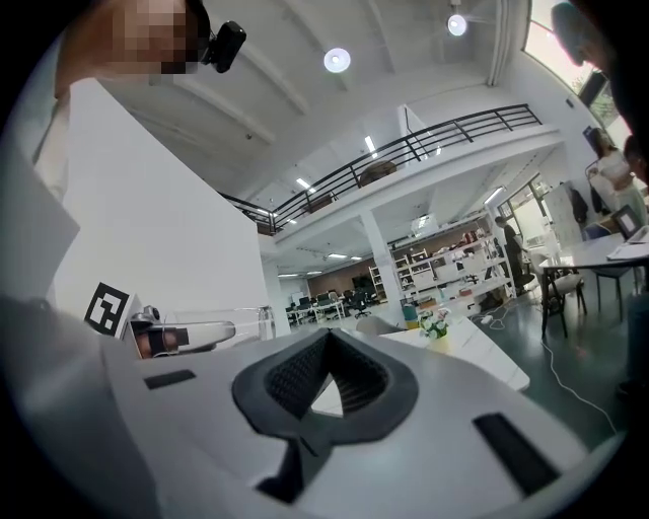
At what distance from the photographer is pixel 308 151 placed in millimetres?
3983

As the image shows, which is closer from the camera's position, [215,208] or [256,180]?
[215,208]

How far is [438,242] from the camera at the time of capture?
14.734ft

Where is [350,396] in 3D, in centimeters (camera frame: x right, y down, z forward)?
(1.2, 8.8, 7.4)

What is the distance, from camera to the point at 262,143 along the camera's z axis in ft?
12.16

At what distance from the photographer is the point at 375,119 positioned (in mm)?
3287

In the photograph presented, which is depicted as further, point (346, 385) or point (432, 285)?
point (432, 285)

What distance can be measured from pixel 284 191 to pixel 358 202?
352.4 centimetres

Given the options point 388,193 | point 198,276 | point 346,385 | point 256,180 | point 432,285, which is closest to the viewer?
point 346,385

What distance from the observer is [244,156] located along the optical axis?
391.2cm

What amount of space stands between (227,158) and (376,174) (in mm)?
4439

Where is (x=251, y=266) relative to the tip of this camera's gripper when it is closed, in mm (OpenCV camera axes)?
(-733, 53, 1249)

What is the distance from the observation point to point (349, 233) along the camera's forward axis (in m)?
4.20

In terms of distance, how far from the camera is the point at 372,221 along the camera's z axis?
269.8 cm

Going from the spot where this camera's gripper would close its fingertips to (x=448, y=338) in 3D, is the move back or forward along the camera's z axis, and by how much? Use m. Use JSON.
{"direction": "forward", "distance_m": 0.415}

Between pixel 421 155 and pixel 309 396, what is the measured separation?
3.60 metres

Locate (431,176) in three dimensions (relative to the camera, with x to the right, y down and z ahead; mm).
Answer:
(1753, -1354, 2209)

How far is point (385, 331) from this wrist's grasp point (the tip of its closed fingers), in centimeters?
145.1

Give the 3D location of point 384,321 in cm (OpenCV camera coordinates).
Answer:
(51.3, 63.1, 133.3)

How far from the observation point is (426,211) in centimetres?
364.7

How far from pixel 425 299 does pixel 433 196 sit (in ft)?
7.13

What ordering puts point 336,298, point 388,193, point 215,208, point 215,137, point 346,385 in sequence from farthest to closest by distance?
point 336,298, point 215,137, point 388,193, point 215,208, point 346,385

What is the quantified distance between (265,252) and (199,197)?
249.9cm

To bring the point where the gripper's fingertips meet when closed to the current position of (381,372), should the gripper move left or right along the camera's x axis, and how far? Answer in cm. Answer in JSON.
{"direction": "right", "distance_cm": 3.0}

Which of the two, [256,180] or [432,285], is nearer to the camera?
[432,285]

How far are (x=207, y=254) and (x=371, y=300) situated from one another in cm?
570.1

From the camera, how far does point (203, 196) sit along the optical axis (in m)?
1.08
